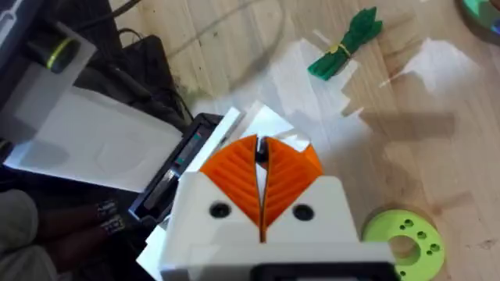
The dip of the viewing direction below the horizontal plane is 72°.
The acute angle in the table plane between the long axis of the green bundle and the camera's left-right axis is 43°.
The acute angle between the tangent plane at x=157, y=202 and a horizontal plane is 51°.
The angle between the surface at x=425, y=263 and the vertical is 88°.
